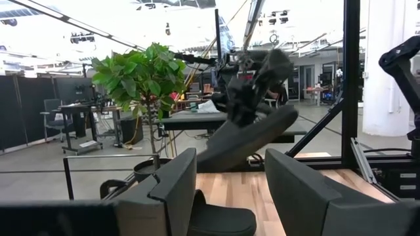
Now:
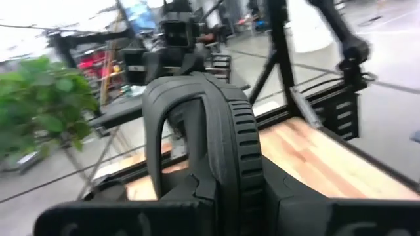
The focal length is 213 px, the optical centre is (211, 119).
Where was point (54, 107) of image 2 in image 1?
[159, 78]
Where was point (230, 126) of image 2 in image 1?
moved
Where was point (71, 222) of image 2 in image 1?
on the gripper
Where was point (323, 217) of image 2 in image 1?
on the gripper
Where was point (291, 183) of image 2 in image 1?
on the gripper
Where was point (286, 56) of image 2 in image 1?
[353, 105]
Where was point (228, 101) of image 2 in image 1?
moved
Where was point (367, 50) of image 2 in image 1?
out of view
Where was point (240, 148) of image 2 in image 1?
moved
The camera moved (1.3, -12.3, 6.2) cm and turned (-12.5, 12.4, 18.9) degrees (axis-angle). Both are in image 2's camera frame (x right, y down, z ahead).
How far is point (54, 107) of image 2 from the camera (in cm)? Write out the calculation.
In image 1: (159, 78)
Lens distortion: small
Without the rotation = (159, 78) rotated by (12.5, -12.4, -18.9) degrees = (81, 52)
Disparity in y = 52 − 107 = -55 px
Pixels from centre = 52 − 119 = -67 px
Depth = (focal length × move down − pixels from centre × move ahead) ÷ disparity = (213 × (-12.3) − (-67) × 6.2) ÷ (-55) = (-2619.9 − (-415.4)) ÷ (-55) = -2204.5 ÷ (-55) = 40.1 cm
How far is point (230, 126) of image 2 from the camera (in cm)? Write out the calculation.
In image 1: it moved, so can't triangulate
Estimated depth ≈ 8.3 cm
